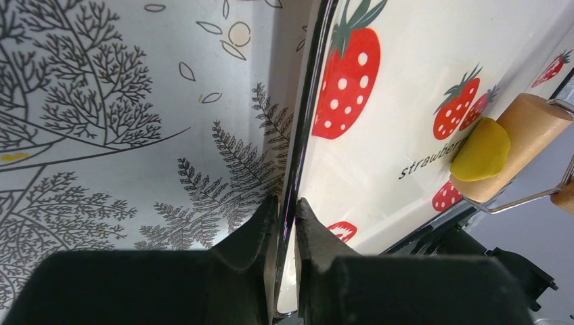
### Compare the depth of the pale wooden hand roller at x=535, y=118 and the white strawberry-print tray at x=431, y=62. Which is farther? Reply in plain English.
Seen from the camera, of the pale wooden hand roller at x=535, y=118 and the white strawberry-print tray at x=431, y=62 the further one is the pale wooden hand roller.

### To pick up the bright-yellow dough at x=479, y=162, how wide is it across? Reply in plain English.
The estimated width of the bright-yellow dough at x=479, y=162 is 4 cm.

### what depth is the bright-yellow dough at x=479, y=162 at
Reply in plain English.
The picture puts the bright-yellow dough at x=479, y=162 at a depth of 25 cm.

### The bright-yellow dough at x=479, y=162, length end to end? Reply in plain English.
The estimated length of the bright-yellow dough at x=479, y=162 is 5 cm.

